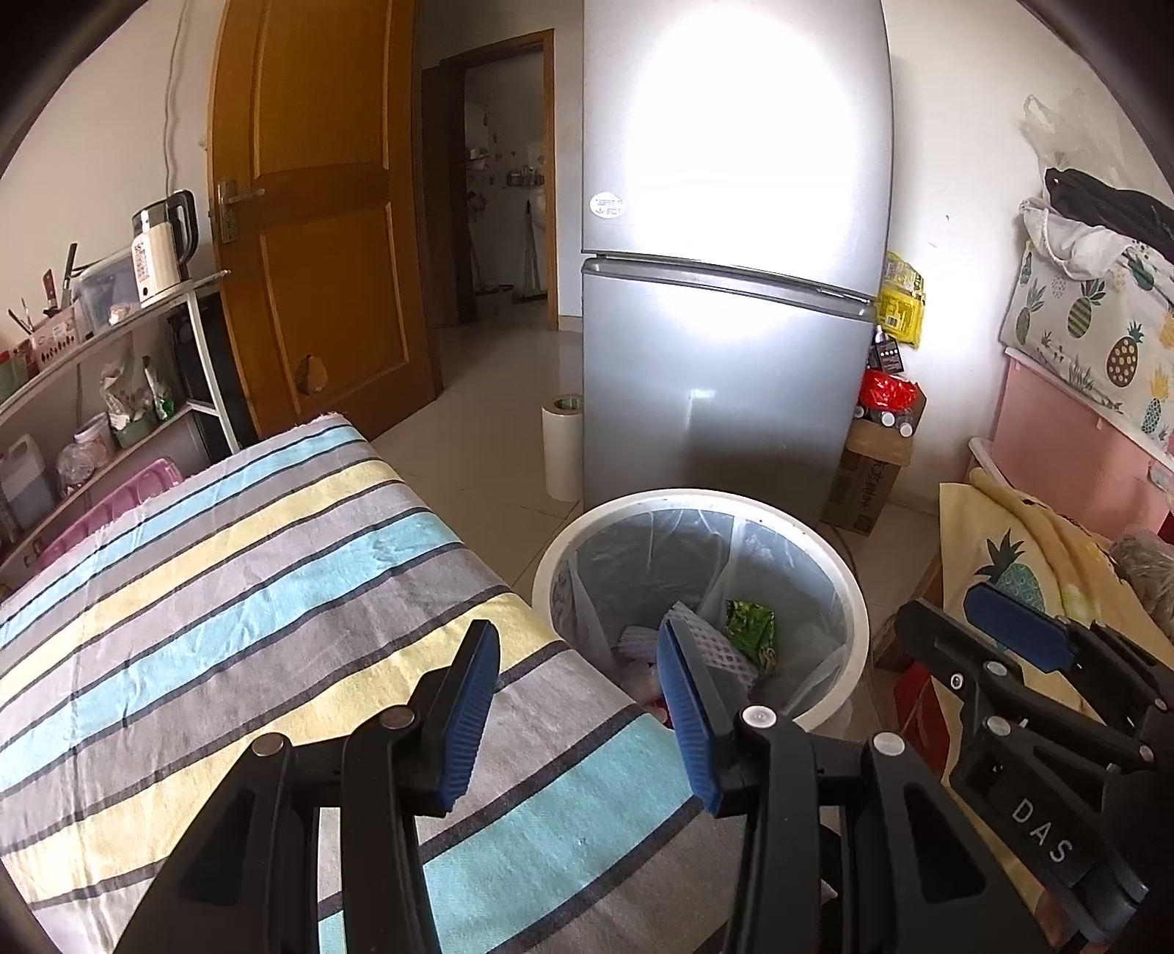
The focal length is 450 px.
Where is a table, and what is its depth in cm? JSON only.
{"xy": [243, 588], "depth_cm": 24.2}
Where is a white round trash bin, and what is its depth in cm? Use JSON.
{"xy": [855, 624], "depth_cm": 26.8}
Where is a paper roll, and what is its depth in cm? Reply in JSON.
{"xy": [562, 448], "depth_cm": 108.2}
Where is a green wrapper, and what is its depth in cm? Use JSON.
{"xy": [749, 624], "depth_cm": 37.6}
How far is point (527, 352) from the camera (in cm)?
223.3
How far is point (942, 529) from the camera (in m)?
0.525
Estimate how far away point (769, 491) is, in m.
0.756
